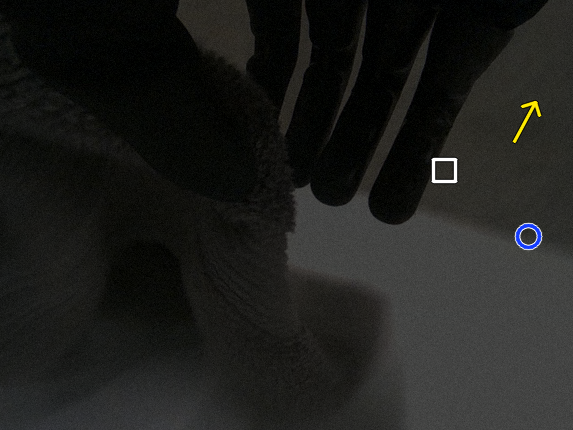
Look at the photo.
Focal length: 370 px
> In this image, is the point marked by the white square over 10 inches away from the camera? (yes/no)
yes
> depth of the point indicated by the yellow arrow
20.8 inches
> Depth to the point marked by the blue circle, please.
22.9 inches
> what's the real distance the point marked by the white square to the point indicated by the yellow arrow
6.0 inches
